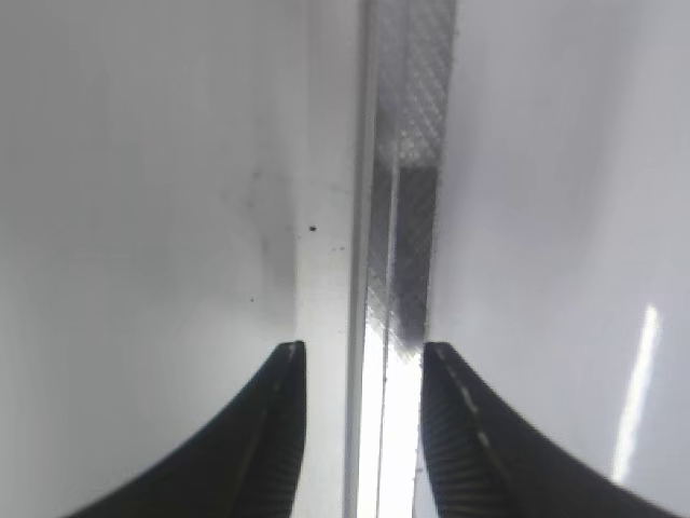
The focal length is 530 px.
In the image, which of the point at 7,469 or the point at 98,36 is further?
the point at 7,469

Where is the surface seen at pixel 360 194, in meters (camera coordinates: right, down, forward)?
(0.004, -0.011, 0.129)

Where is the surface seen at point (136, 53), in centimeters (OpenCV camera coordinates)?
(-4.5, -4.1, 11.5)

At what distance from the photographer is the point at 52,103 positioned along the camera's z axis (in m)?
0.118

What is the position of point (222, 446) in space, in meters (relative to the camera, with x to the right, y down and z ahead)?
(-0.018, 0.030, 0.077)

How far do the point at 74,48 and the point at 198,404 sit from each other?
3.60 inches

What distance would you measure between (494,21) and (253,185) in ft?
0.213

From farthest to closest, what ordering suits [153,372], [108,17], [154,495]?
[153,372], [108,17], [154,495]

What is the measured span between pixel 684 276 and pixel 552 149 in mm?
51

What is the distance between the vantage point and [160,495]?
0.065 m

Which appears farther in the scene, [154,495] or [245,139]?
[245,139]

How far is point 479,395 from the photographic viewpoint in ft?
0.300

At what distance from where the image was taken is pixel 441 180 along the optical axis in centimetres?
12.7

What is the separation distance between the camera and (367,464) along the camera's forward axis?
0.150 metres

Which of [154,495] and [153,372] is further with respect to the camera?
[153,372]

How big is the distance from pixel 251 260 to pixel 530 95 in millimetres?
77

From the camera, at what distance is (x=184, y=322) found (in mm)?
135

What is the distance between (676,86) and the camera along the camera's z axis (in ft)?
0.405

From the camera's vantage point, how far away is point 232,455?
0.075 metres

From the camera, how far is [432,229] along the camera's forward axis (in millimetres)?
130

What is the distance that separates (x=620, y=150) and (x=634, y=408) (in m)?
0.075

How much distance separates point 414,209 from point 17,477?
0.131 metres

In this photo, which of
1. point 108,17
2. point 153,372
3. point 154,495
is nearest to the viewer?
point 154,495
